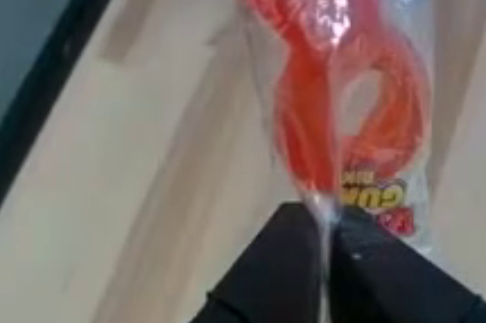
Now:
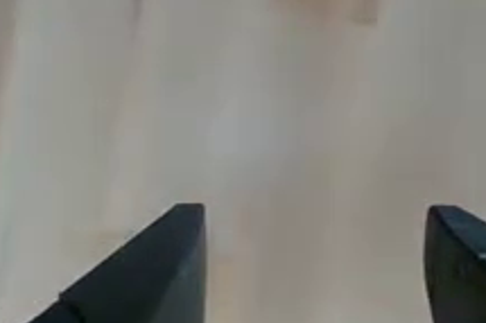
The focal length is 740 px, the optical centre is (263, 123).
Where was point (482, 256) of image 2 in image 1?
on the gripper
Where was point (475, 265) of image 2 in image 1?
on the gripper
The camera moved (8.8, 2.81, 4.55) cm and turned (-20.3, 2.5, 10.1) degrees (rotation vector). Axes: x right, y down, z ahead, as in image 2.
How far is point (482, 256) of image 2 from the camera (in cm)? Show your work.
Same point in image 1: it moves with the camera, so can't triangulate
Depth ≈ 8.8 cm
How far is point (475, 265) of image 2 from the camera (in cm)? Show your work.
Same point in image 1: it moves with the camera, so can't triangulate
Depth ≈ 8.8 cm
